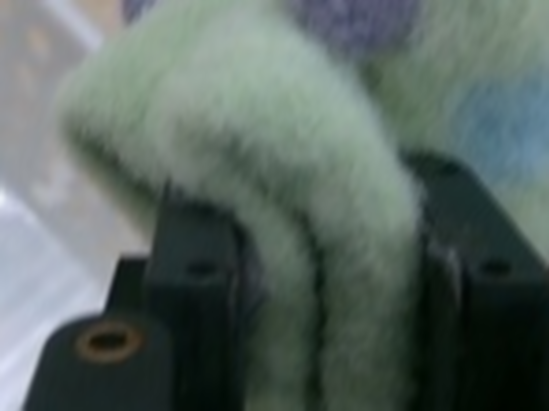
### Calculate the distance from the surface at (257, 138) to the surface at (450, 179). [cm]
2.4 centimetres

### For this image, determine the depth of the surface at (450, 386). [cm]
It's roughly 7.6 centimetres from the lens.

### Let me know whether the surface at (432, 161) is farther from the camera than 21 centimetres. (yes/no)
no

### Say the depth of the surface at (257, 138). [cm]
8.0 centimetres.

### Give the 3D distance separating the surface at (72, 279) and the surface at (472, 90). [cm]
Around 17.7 centimetres.

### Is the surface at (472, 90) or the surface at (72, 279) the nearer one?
That's the surface at (472, 90).

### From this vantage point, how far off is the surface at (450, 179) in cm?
9.0 centimetres, roughly.

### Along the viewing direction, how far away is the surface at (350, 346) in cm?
That's 8.8 centimetres.

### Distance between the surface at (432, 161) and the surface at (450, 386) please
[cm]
I get 2.8 centimetres.

